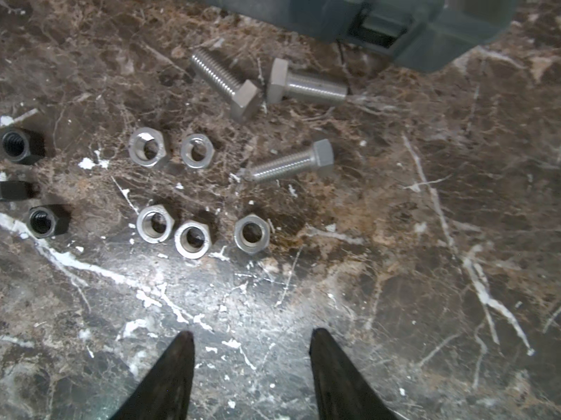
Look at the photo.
the black nut at (48, 217) left or right of hand: left
gripper advance to level with the black nut at (48, 217): 85 millimetres
the silver nut at (252, 241) L-R distance from jaws: left 1 millimetre
the silver nut at (252, 241) along-axis offset from the gripper tips: 78 millimetres
